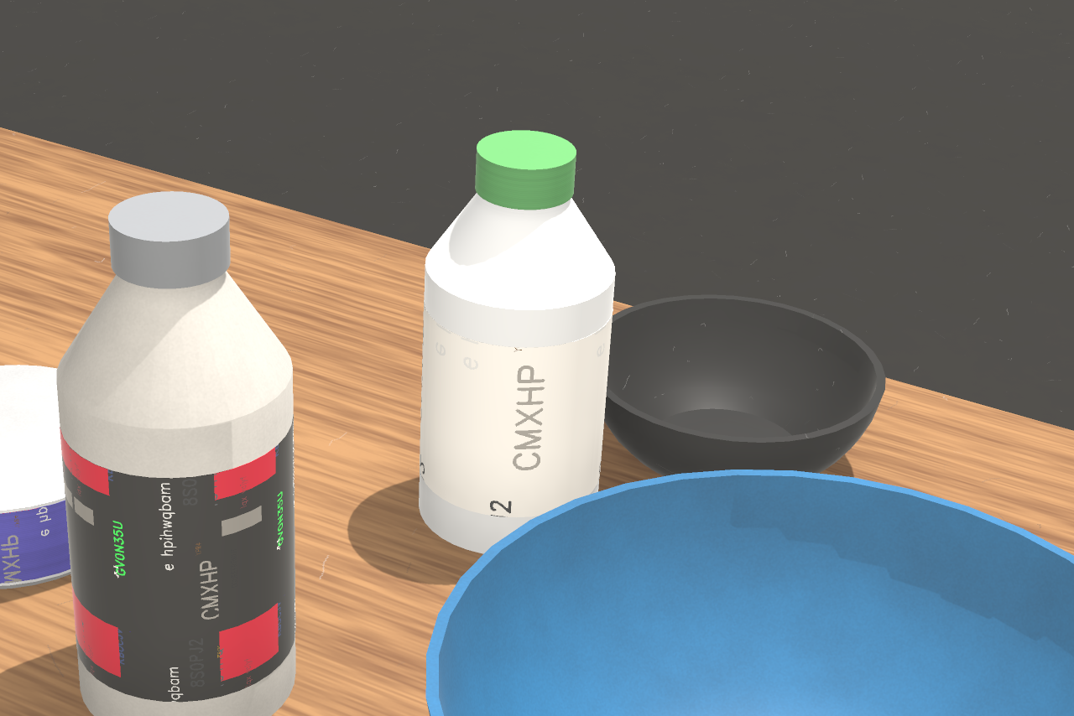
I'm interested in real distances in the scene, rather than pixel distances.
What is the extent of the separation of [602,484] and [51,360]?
0.211m

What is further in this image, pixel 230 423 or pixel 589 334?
pixel 589 334

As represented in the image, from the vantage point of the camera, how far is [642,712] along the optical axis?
21.29 inches

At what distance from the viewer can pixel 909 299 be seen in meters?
2.222

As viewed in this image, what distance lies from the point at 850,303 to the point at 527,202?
1.659 m

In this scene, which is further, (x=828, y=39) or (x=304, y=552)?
(x=828, y=39)

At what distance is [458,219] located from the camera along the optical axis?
0.604 metres

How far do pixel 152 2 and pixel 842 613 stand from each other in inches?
101.00

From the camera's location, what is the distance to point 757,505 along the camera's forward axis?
1.817 feet

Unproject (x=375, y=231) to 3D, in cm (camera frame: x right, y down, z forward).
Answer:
(-18.8, -14.7, 230.6)

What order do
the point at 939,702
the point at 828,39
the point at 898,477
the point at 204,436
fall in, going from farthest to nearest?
1. the point at 828,39
2. the point at 898,477
3. the point at 939,702
4. the point at 204,436

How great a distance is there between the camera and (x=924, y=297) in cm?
223.0

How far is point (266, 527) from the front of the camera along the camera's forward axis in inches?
20.60

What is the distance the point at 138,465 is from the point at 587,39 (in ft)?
8.115

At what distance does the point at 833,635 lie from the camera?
21.86 inches

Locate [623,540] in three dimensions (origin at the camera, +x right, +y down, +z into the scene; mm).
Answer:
(24, 50, 545)

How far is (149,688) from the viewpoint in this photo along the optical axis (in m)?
0.533
